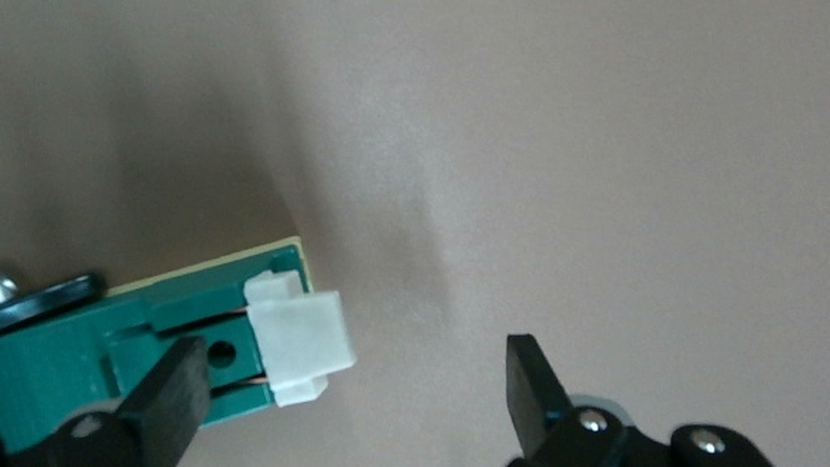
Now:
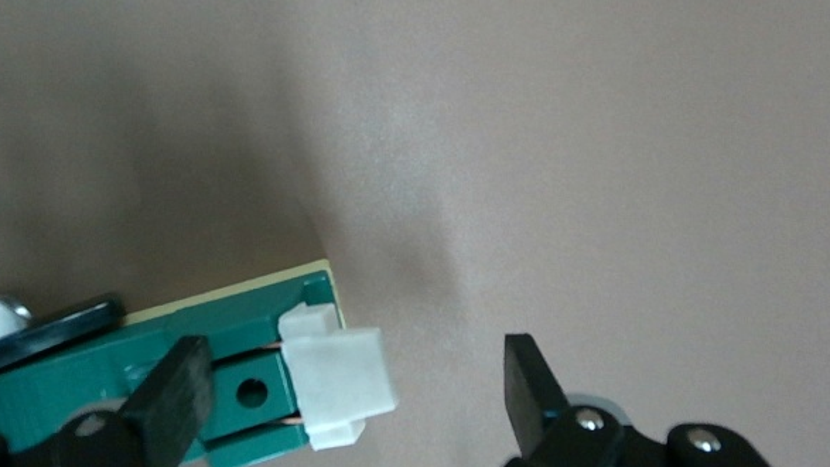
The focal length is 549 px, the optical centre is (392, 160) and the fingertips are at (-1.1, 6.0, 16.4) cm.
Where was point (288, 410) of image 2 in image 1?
[255, 371]
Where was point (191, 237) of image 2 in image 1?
[170, 216]
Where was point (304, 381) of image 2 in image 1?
[268, 341]
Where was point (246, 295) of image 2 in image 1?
[219, 267]
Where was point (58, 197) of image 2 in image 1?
[45, 182]
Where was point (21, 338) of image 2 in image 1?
[7, 308]
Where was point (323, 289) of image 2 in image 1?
[290, 260]
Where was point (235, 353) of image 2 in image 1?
[205, 317]
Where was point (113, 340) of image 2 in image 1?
[94, 309]
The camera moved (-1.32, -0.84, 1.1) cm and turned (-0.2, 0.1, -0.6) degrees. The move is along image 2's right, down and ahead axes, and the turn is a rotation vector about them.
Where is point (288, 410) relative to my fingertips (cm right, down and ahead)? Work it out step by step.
Match in image 1: (255, 371)
Lens distortion: small
Corrected for the turn = (255, 371) rotated by (0.2, -0.1, 0.6) degrees = (252, 367)
Disparity in y = 367 - 410 = -43 px
Pixels from centre = 367 - 160 = 207 px
Depth = (focal length · move down - pixels from centre · move ahead) / disparity = (549 · (-0.84) - 207 · 1.1) / (-43) = (-461.16 - 227.7) / (-43) = -688.86 / (-43) = 16.0 cm
Right of the camera = (x - centre x) · depth / focal length = (288 - 392) · 16.0 / 549 = -3.0 cm
Down from the camera = (y - centre y) · depth / focal length = (410 - 160) · 16.0 / 549 = 7.3 cm
Offset = (right, down, depth) - fingertips = (-3.0, 7.3, 16.0) - (-1.1, 6.0, 16.4) = (-1.9, 1.3, -0.4) cm
Would the fingertips close on that exact spot? maybe
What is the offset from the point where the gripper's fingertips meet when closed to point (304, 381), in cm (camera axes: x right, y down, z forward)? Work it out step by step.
Match in image 1: (268, 341)
Lens distortion: small
Corrected for the turn = (268, 341) rotated by (0.2, -0.1, 0.6) degrees = (265, 338)
Disparity in y = 338 - 381 = -43 px
Pixels from centre = 338 - 160 = 178 px
Depth = (focal length · move down - pixels from centre · move ahead) / disparity = (549 · (-0.84) - 178 · 1.1) / (-43) = (-461.16 - 195.8) / (-43) = -656.96 / (-43) = 15.3 cm
Right of the camera = (x - centre x) · depth / focal length = (304 - 392) · 15.3 / 549 = -2.5 cm
Down from the camera = (y - centre y) · depth / focal length = (381 - 160) · 15.3 / 549 = 6.2 cm
Offset = (right, down, depth) - fingertips = (-2.5, 6.2, 15.3) - (-1.1, 6.0, 16.4) = (-1.4, 0.2, -1.1) cm
Would the fingertips close on that exact spot? yes
